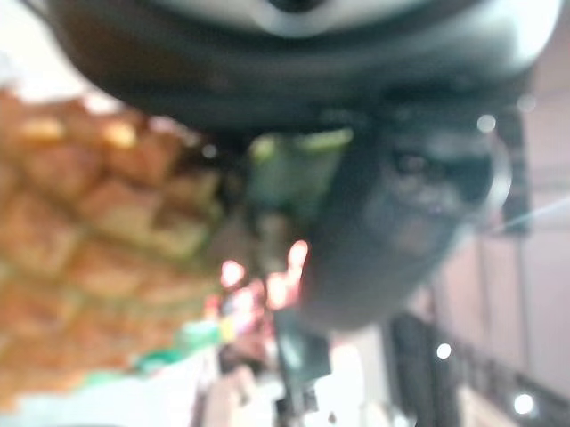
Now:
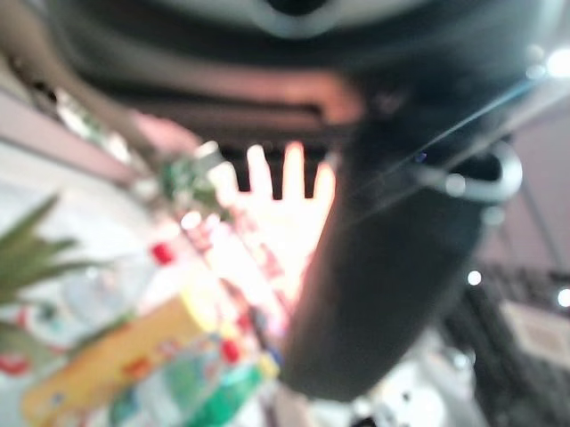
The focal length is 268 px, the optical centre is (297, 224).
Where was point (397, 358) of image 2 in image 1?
on the gripper
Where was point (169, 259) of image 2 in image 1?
moved
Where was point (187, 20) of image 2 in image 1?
on the gripper
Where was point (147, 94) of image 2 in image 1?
on the gripper
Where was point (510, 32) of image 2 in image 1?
on the gripper
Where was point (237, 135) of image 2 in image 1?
on the gripper
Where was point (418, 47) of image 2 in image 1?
on the gripper
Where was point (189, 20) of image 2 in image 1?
on the gripper
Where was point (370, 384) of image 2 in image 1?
on the gripper
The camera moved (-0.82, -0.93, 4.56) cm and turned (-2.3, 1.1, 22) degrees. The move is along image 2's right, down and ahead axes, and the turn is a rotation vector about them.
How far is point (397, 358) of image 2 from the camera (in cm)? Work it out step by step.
Same point in image 1: it moves with the camera, so can't triangulate
Estimated depth ≈ 6.7 cm
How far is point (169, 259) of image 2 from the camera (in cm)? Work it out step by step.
Same point in image 1: it moved, so can't triangulate
Estimated depth ≈ 23.9 cm
